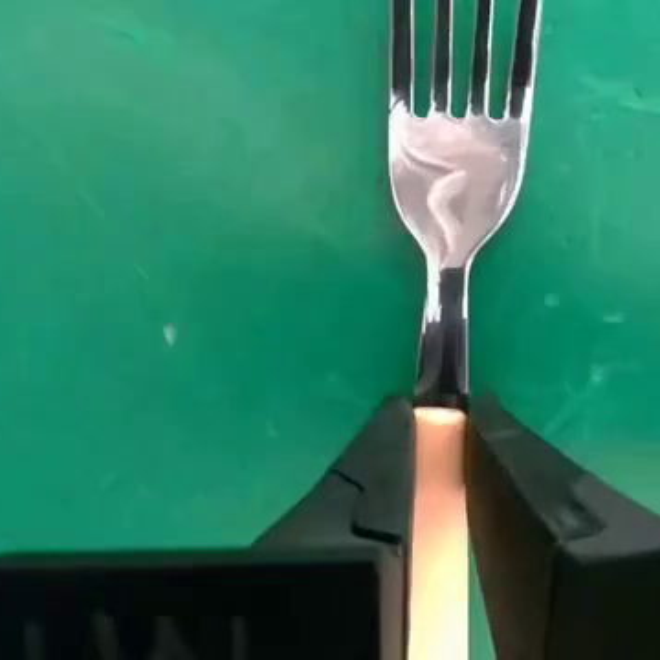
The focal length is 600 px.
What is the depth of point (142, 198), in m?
0.114
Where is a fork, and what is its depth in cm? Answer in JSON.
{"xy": [457, 154], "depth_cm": 10.1}
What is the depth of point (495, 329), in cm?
10.9
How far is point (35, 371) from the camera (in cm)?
12.4
